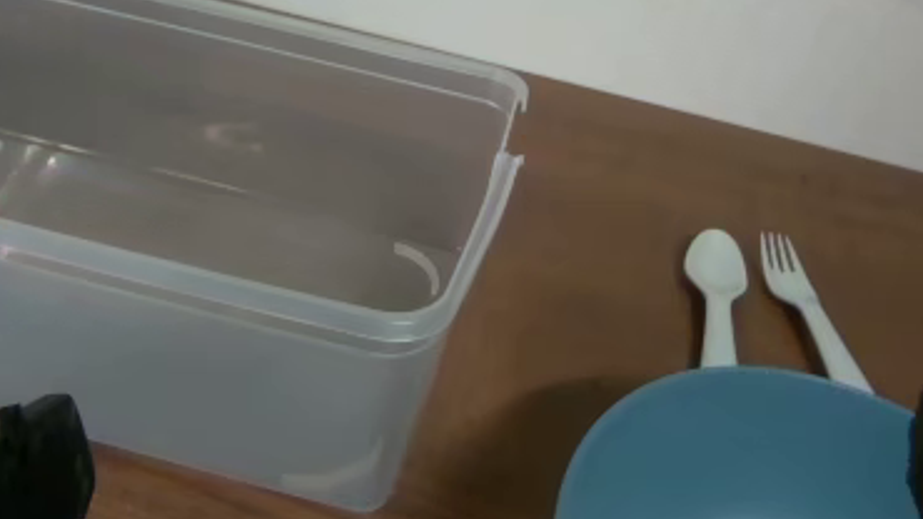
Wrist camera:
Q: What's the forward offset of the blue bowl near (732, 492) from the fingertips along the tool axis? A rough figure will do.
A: roughly 0.14 metres
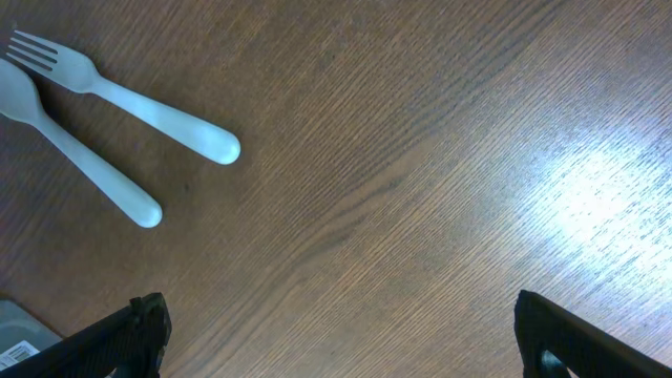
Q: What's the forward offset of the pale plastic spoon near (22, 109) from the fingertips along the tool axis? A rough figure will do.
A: roughly 0.16 metres
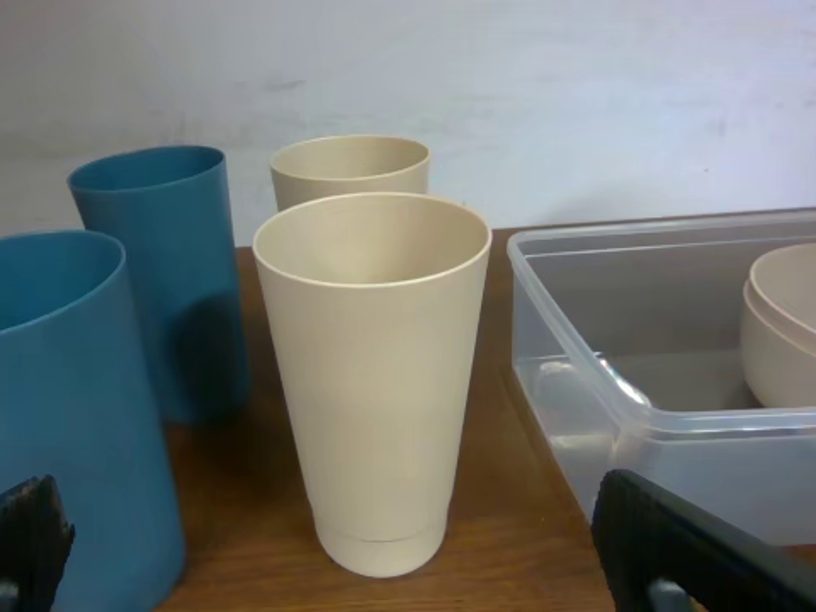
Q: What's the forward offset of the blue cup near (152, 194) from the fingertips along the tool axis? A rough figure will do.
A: roughly 0.21 metres
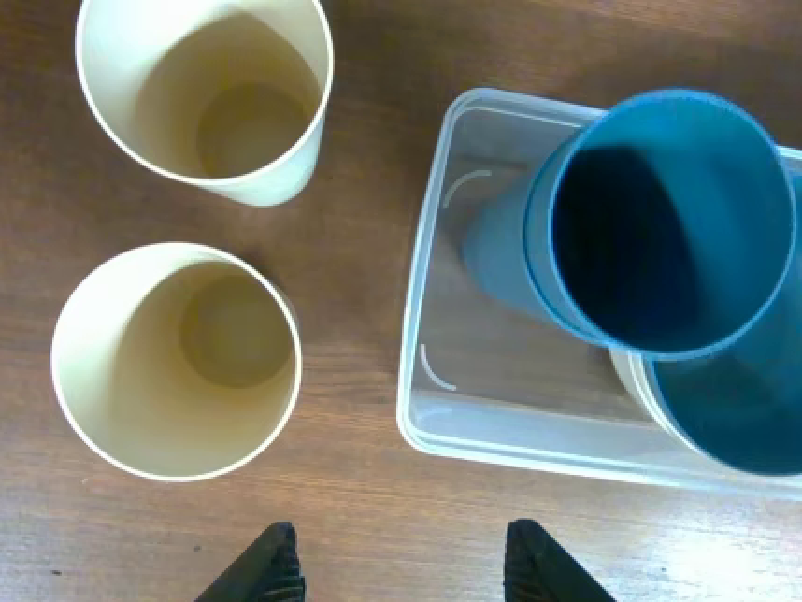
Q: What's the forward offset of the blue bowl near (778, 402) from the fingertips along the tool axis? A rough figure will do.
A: roughly 0.26 metres
